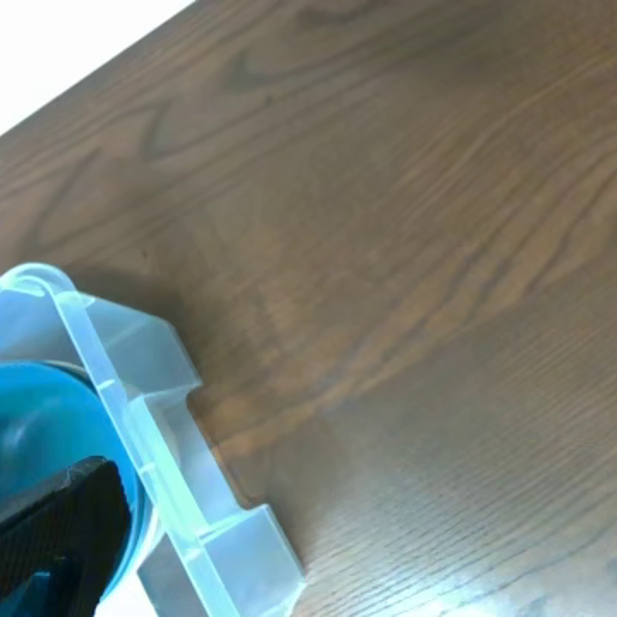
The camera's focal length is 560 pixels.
Which side would I find the container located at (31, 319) on relative to my fingers, left or right?
left
fingertips to the blue bowl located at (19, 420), forward component along the tool axis only (cm)? A rough figure will do. Spell it out.
twenty-four centimetres
Is the blue bowl right of the gripper or left of it?
left
How deep is the container relative to the fingertips, in the gripper's pointing direction (cm)? A rough figure will do. Spell it out.
twenty-three centimetres
